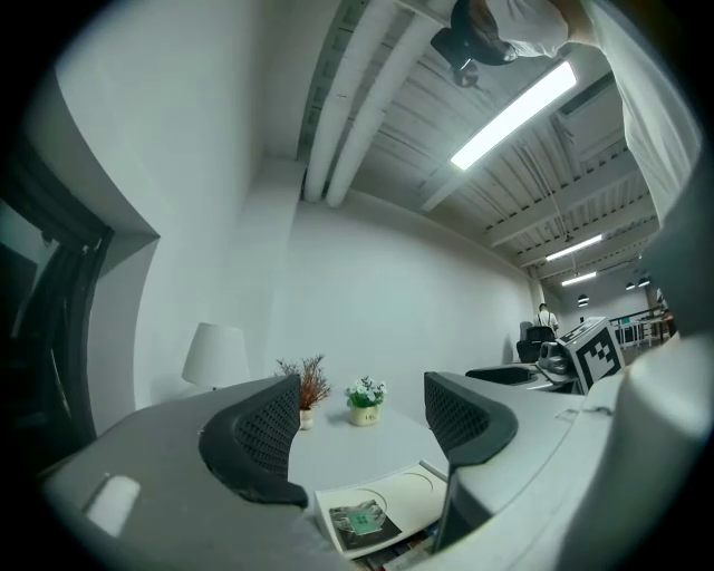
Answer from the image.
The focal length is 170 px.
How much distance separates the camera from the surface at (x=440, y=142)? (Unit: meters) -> 1.276 meters
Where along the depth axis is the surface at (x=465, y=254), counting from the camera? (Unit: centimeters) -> 220.2 centimeters
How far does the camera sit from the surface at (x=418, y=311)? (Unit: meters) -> 1.668 meters
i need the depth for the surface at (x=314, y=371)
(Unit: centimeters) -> 57.3 centimeters
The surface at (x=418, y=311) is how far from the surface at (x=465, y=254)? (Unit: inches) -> 51.3 inches
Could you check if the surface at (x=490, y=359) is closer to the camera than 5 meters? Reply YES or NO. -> YES
